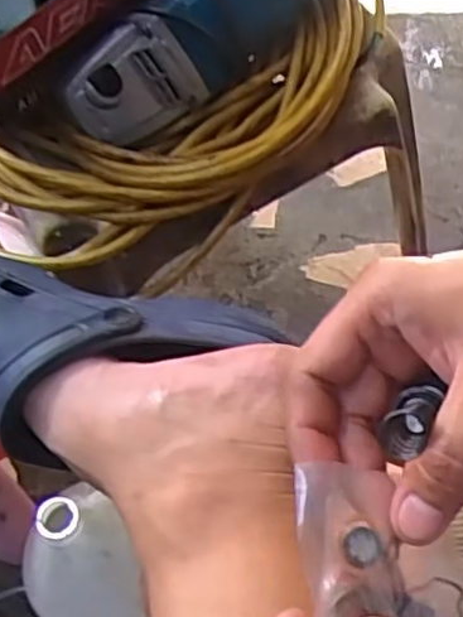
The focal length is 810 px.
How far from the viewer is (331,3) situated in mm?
764

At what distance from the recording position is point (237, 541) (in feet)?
1.205

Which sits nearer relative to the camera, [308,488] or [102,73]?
[308,488]

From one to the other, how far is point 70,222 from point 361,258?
0.520m

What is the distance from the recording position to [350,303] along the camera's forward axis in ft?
0.955

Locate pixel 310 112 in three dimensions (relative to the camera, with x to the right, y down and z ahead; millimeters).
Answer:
(66, -161, 671)

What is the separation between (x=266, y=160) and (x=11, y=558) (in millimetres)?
547

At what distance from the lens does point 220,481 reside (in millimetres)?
385

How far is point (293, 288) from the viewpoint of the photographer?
1.125 metres

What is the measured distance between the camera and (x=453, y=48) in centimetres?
130.0

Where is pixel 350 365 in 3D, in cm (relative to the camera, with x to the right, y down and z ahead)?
(4.4, 2.1, 29.3)

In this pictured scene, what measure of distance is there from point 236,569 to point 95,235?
0.407 m

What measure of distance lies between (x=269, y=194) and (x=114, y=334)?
0.311 meters

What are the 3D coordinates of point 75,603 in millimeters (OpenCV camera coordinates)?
(-140, 267, 732)

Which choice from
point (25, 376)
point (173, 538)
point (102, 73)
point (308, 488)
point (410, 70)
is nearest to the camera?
point (308, 488)

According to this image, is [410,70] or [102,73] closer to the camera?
[102,73]

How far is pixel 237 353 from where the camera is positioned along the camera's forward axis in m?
0.431

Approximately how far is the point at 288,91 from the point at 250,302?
45.7 cm

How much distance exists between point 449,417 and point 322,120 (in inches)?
18.37

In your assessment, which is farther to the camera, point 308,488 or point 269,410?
point 269,410

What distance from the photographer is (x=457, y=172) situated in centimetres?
118.7

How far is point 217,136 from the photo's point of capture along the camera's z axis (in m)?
0.707

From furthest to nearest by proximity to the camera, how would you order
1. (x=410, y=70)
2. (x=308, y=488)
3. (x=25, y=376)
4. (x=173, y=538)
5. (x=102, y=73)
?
(x=410, y=70) > (x=102, y=73) > (x=25, y=376) > (x=173, y=538) > (x=308, y=488)
